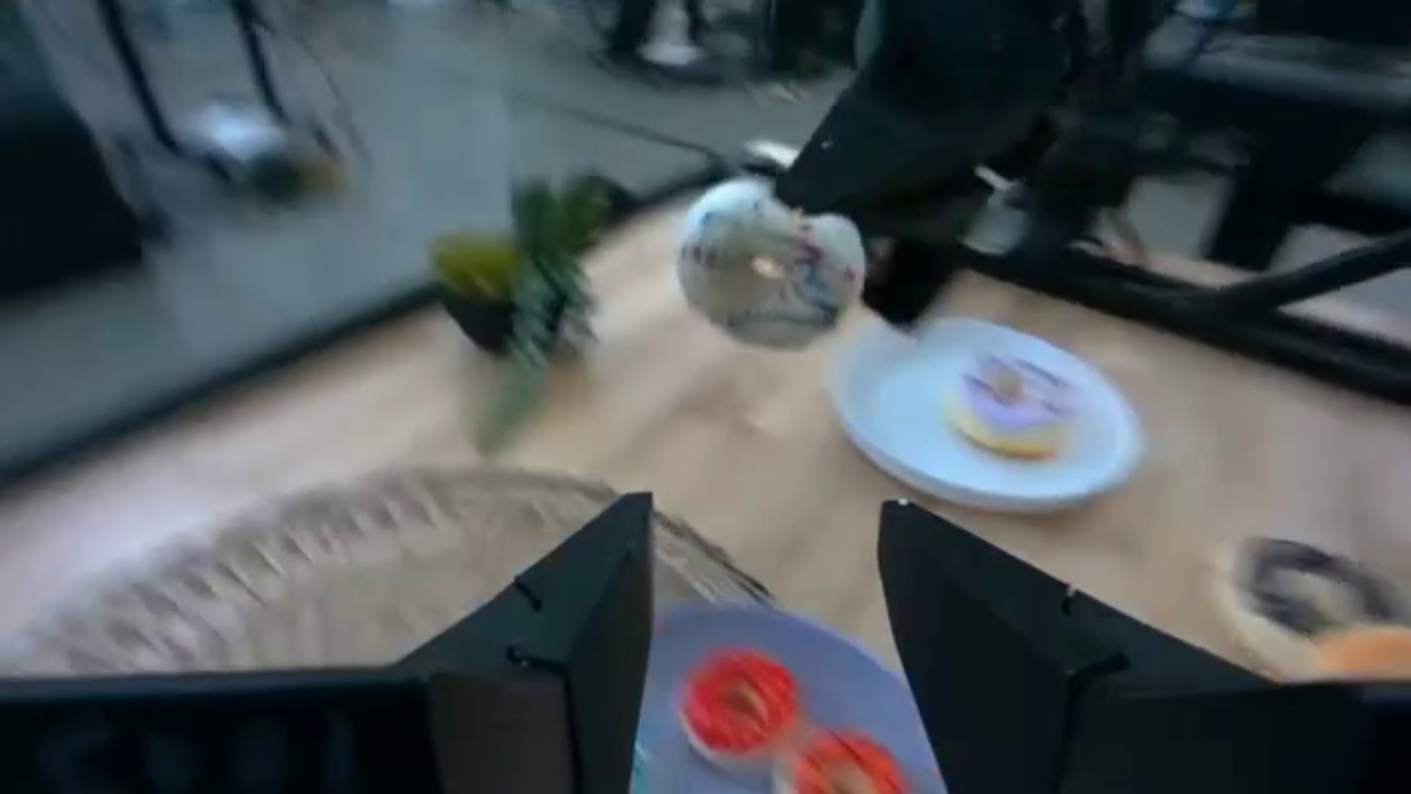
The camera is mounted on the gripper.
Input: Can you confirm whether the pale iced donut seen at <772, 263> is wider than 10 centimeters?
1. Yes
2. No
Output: 2
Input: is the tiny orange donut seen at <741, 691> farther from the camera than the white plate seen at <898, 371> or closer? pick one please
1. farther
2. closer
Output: 2
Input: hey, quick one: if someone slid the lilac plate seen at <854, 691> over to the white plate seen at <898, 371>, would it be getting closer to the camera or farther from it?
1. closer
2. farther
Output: 2
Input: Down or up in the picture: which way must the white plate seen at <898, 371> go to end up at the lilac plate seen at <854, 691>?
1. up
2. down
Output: 2
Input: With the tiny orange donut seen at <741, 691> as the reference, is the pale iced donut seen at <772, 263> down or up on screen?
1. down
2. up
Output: 2
